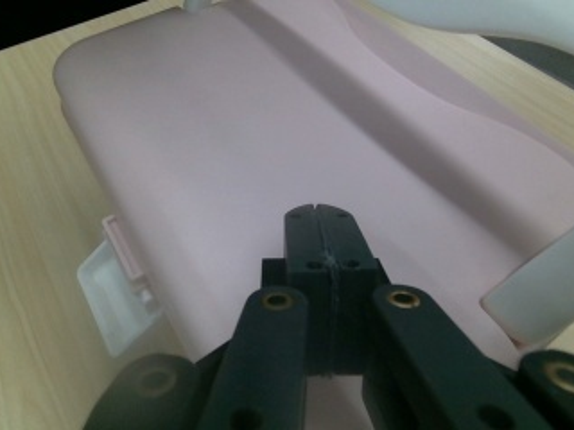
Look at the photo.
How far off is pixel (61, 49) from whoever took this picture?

428 mm

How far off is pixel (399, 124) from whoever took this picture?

141 mm

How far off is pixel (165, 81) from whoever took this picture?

155 mm

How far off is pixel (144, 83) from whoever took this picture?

153 mm

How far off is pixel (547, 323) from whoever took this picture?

88 mm

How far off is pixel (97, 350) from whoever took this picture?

248 mm

